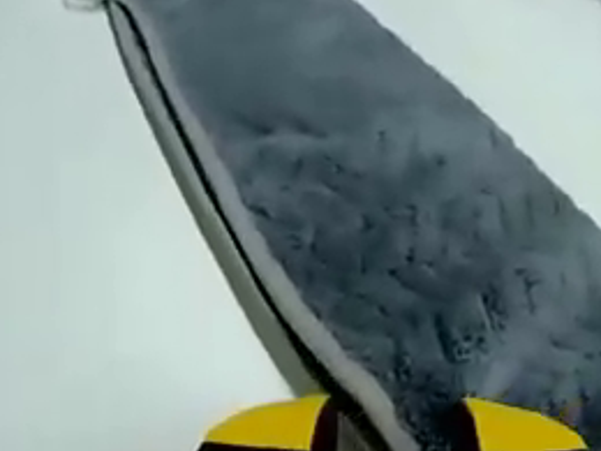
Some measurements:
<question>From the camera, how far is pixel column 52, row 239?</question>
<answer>14.9 centimeters</answer>
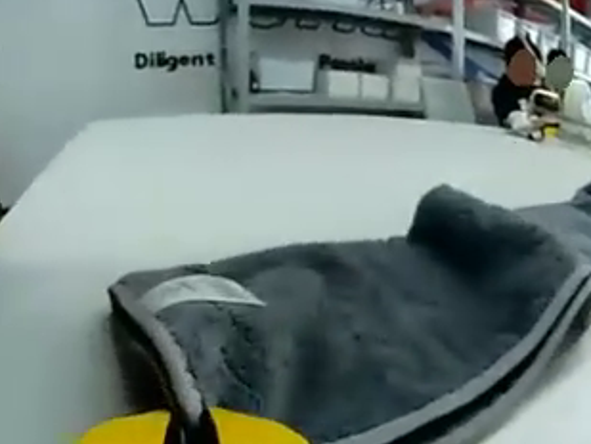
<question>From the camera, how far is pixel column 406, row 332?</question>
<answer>20.2 centimeters</answer>
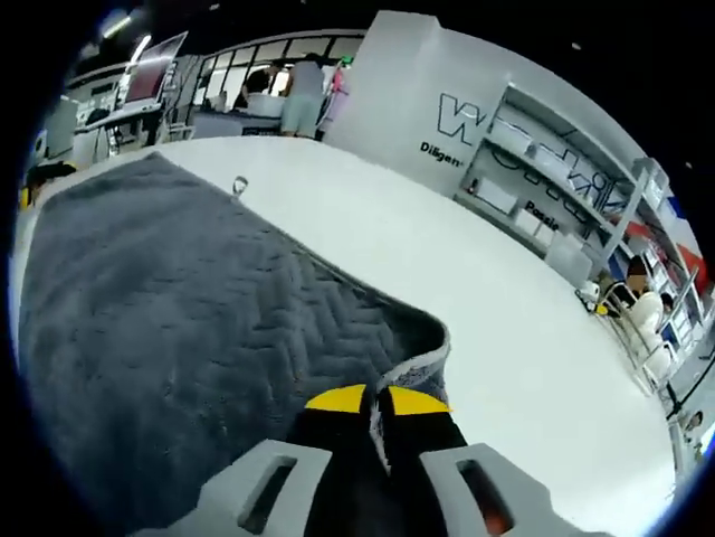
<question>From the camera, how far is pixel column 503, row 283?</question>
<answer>37.9 centimeters</answer>
